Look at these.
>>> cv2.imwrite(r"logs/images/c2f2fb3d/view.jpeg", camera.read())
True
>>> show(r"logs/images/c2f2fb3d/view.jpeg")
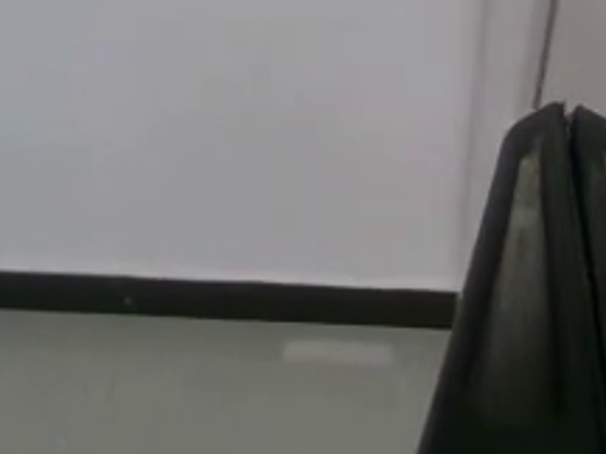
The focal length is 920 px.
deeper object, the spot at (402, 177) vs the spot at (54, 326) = spot at (54, 326)
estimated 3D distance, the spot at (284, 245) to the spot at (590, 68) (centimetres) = 61.5
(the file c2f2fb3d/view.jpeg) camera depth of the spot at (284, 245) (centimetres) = 102.2
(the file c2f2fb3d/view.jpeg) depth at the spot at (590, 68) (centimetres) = 43.5
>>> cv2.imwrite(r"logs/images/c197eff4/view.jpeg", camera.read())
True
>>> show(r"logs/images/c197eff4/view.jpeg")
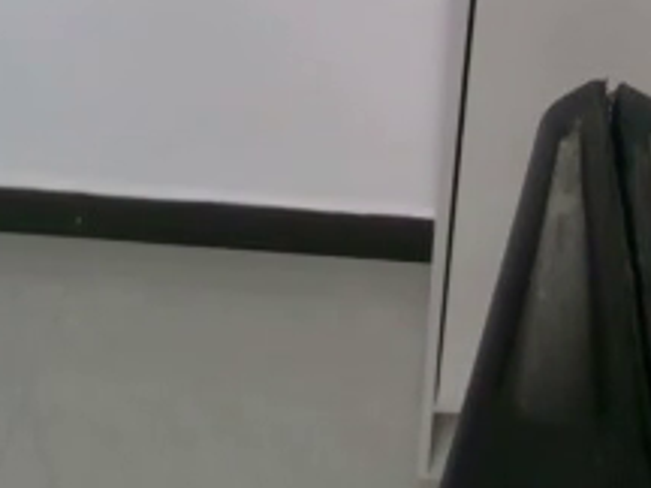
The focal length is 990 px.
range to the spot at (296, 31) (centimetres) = 88.2
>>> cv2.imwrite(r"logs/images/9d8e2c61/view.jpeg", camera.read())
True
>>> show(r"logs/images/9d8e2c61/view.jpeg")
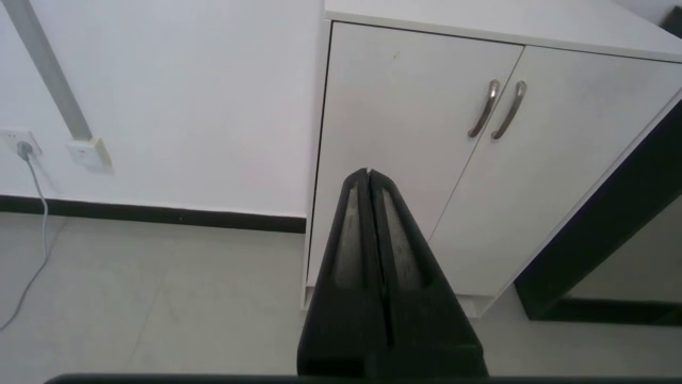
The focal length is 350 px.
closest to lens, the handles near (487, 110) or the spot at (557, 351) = handles near (487, 110)
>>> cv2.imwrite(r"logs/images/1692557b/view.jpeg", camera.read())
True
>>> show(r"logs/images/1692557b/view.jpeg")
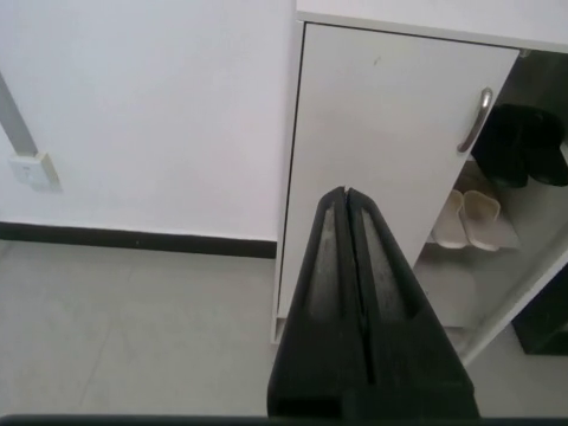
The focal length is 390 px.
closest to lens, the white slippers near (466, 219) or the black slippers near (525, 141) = black slippers
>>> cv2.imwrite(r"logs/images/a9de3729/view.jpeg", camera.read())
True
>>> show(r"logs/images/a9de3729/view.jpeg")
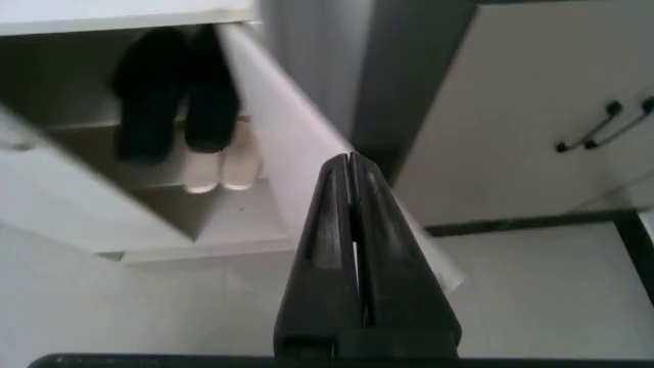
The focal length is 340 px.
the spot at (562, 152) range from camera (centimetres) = 46.0
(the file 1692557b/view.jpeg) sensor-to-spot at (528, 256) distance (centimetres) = 71.9
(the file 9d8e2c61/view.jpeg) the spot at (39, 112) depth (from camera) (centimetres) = 79.7
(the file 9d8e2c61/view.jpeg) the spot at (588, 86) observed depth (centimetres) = 46.8
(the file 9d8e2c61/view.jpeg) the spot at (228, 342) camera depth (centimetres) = 85.1
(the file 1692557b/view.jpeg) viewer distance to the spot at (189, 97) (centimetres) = 76.7
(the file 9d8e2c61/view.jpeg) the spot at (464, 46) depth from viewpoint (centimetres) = 41.5
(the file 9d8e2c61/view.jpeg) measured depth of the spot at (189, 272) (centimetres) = 95.9
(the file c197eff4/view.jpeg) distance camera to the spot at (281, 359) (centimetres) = 103.6
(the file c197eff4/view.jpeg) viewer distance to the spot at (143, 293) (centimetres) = 109.0
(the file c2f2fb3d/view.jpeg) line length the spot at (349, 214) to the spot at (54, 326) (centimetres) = 38.6
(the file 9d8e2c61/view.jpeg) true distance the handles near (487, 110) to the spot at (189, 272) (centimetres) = 85.1
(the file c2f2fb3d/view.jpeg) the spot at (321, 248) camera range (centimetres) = 101.9
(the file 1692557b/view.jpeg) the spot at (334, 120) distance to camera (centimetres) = 46.2
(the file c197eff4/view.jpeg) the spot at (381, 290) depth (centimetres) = 107.6
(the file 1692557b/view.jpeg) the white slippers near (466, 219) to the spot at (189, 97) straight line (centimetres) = 60.7
